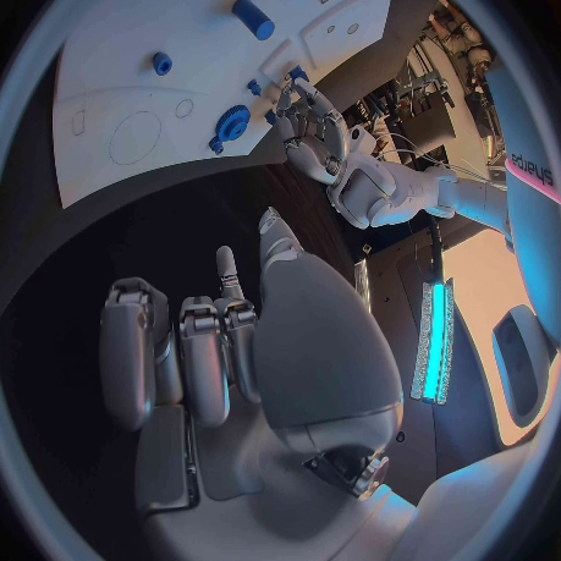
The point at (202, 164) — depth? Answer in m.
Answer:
0.272 m
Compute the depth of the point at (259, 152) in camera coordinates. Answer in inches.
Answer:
16.7 in
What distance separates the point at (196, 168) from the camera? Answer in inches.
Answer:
10.4 in
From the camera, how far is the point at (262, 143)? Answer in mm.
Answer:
384 mm
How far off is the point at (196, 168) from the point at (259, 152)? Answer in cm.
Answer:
22.8 cm
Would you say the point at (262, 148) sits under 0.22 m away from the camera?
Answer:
No
